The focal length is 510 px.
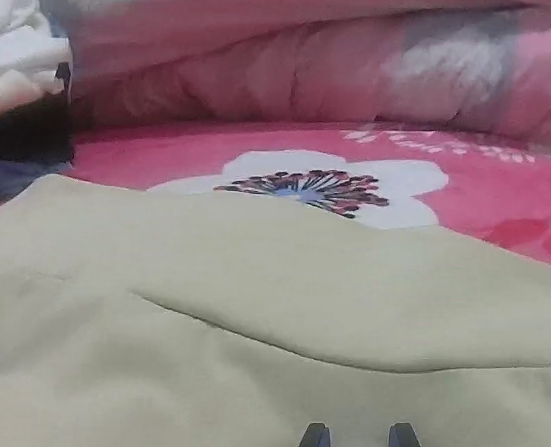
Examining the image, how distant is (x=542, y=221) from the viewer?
13.88 inches

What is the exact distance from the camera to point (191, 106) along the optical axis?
64.4cm

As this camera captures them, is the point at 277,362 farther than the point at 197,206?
No

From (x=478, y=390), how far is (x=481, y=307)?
3.9 centimetres

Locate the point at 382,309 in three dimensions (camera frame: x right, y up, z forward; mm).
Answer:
(35, -28, 163)

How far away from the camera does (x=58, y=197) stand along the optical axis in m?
0.29

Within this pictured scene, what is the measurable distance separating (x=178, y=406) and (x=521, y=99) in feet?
1.69

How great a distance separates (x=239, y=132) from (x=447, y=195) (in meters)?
0.27

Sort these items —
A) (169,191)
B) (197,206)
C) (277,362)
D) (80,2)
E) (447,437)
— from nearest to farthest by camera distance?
(447,437) → (277,362) → (197,206) → (169,191) → (80,2)

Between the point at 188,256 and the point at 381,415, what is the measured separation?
0.10 m

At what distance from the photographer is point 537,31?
515mm

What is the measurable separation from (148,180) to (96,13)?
0.788 ft

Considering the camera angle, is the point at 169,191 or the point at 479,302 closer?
the point at 479,302

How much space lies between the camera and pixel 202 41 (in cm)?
57.7

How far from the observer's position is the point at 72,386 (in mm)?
148

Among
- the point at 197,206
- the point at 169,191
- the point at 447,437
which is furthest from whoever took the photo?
the point at 169,191

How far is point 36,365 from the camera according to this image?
15.8 cm

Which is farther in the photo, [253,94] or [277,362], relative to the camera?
[253,94]

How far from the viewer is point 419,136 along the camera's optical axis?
54.9 cm

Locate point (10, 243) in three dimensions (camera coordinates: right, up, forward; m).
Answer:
(-0.136, -0.004, 0.238)

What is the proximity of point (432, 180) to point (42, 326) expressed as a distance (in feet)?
1.12

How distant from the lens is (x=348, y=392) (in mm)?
136

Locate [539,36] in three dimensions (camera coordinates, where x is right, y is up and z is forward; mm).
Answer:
(289, 230, 511)
